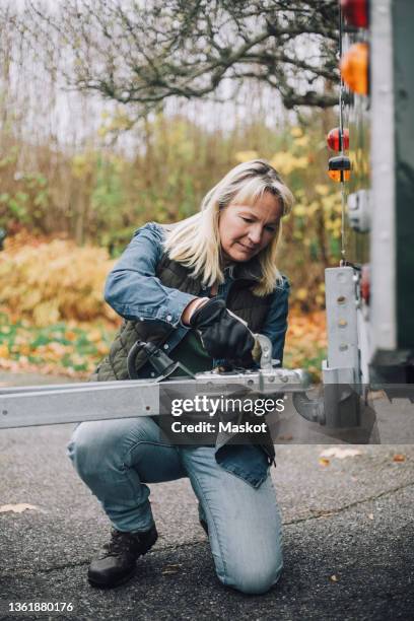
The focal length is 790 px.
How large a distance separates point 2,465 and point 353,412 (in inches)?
101

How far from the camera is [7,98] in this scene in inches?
387

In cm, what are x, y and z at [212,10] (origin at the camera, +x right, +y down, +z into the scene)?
(3, -173, 454)

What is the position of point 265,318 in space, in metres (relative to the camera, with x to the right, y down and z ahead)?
(0.23, 0.03, 3.08)

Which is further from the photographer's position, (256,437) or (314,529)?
(314,529)

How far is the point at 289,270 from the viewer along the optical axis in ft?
31.2

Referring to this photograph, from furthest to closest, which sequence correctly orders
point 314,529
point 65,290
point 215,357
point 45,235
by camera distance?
point 45,235 → point 65,290 → point 314,529 → point 215,357

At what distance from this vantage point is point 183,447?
286cm

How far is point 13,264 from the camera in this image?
9875 millimetres

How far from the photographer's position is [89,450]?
2783mm

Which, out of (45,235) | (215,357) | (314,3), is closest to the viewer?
(215,357)

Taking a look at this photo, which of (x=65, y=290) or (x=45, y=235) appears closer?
(x=65, y=290)

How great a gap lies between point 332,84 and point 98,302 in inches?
175

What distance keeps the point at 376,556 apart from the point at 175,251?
1399 mm

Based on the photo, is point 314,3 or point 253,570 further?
point 314,3

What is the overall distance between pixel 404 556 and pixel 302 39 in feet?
11.0

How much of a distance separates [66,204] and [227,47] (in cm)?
616

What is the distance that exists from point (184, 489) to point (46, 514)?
73 cm

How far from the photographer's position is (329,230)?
916cm

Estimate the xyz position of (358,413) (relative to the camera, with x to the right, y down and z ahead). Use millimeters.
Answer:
(469, 318, 2430)

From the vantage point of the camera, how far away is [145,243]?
293 cm

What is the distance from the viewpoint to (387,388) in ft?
8.33

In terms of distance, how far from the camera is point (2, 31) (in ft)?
20.1
